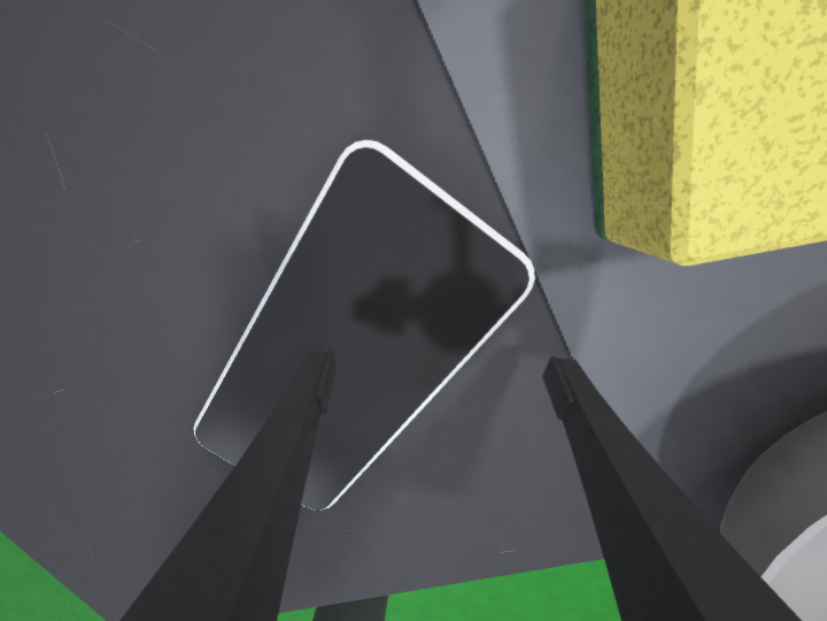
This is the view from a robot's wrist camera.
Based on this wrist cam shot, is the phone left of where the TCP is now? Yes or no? yes
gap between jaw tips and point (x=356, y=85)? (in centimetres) 8.9 cm
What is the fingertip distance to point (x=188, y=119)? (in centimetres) 11.5 cm
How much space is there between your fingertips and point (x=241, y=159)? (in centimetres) 9.6 cm
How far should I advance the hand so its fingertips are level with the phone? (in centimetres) 2.1 cm
